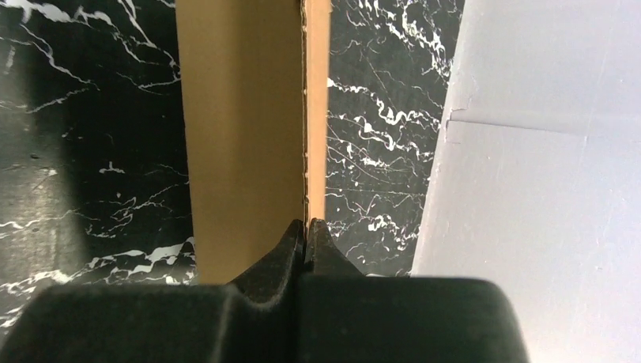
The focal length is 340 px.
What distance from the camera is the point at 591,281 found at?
0.529 meters

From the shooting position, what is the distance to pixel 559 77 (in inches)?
22.53

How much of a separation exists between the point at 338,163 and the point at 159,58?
0.810 feet

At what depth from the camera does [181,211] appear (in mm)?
293

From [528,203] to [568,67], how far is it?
0.237 metres

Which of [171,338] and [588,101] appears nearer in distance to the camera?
[171,338]

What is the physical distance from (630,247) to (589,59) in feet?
0.990

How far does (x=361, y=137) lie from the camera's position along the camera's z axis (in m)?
0.474

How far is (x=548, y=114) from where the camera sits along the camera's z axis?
0.581m

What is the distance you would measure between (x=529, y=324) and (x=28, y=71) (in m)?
0.726

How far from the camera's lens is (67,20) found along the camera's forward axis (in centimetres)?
21.3

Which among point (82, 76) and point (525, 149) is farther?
point (525, 149)

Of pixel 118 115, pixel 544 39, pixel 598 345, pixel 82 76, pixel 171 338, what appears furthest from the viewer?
pixel 544 39

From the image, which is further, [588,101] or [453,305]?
[588,101]

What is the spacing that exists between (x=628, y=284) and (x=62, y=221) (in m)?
0.704

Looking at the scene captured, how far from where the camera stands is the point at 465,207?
66.0 cm

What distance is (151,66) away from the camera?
0.834 ft

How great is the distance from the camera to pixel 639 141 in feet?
1.651

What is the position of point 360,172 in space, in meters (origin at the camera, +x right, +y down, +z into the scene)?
(0.058, -0.012, 0.491)

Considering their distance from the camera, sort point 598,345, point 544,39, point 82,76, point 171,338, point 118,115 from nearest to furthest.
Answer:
point 171,338
point 82,76
point 118,115
point 598,345
point 544,39

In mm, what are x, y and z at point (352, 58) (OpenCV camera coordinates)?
(41, -153, 429)

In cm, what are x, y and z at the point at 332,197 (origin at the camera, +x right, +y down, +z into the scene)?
(1.6, 2.1, 44.9)

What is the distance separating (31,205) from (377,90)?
0.400 meters
